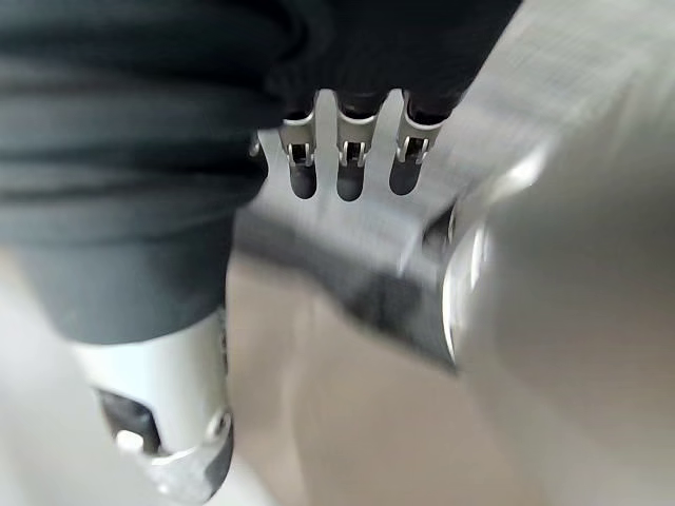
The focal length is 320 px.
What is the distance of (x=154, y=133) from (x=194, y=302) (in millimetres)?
34

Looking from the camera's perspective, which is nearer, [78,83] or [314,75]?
[78,83]

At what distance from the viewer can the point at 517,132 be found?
0.593 meters

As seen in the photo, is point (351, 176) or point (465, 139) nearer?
point (351, 176)

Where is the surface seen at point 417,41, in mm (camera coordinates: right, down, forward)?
(17, -43, 61)

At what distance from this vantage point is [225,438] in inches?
3.32

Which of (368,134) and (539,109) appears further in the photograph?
(539,109)

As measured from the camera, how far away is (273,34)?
0.159ft

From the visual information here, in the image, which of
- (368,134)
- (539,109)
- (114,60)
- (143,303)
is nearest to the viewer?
(114,60)

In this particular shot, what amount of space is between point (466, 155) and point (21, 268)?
0.672m

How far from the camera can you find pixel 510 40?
0.625 meters

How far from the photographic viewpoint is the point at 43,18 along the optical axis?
0.120 feet

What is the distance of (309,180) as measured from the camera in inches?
6.80

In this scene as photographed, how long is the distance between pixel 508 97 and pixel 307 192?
622 millimetres

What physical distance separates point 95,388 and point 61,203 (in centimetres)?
4.2

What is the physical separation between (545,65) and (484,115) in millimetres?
146

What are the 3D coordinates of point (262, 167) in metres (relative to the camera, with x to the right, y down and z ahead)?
(-0.013, -0.020, 0.063)

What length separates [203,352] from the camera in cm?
7.4

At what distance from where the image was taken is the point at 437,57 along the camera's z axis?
0.217 feet

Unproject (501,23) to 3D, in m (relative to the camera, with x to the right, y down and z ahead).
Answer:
(0.034, -0.047, 0.062)

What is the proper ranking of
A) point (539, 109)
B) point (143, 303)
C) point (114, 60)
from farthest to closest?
point (539, 109) → point (143, 303) → point (114, 60)

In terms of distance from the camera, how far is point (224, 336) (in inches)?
3.16
